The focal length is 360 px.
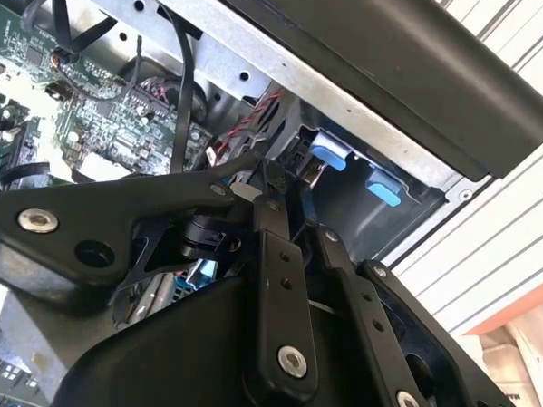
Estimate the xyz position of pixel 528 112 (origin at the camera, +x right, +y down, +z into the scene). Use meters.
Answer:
(0.092, -0.033, 0.128)

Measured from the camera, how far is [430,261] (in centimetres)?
38.3

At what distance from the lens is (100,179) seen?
1.010ft

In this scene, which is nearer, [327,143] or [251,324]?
[251,324]

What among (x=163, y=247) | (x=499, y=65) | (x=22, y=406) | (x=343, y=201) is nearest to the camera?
(x=163, y=247)

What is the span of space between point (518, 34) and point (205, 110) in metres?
0.24

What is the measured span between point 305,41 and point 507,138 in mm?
82

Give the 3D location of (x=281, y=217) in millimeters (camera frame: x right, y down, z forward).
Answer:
(3, 4, 115)

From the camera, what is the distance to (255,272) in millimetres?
84

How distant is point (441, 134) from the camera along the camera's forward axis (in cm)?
13.1

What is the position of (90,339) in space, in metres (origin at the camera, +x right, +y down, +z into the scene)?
(-0.033, 0.025, 0.064)

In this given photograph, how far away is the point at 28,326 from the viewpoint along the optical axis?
0.204ft

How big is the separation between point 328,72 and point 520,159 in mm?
81

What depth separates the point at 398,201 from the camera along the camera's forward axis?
15.6cm

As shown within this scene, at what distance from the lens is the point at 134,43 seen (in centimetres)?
26.9

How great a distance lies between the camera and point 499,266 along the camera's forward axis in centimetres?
38.4

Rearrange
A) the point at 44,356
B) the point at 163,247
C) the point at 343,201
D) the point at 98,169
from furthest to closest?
the point at 98,169 > the point at 343,201 > the point at 163,247 > the point at 44,356

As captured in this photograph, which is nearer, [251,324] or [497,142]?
[251,324]

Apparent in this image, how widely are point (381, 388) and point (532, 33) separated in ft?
1.01

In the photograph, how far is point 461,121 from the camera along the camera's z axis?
128 mm

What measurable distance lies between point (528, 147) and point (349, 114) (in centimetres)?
6.8

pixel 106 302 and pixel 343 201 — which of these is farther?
pixel 343 201

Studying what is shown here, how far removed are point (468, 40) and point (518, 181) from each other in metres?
0.27
